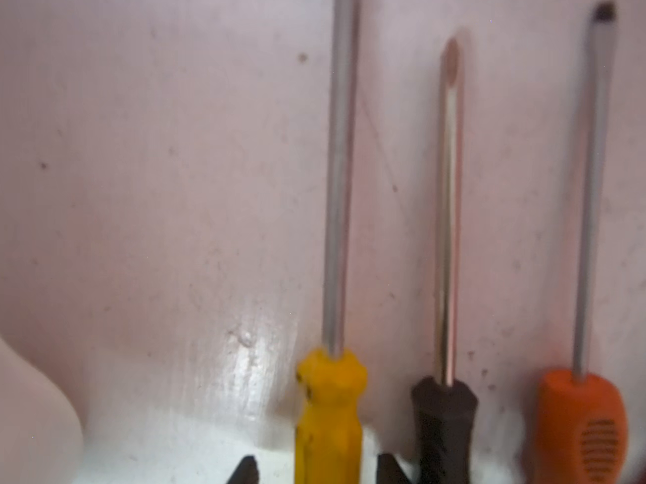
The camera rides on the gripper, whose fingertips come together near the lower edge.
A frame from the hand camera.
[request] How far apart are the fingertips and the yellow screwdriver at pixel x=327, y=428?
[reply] 0.022 m
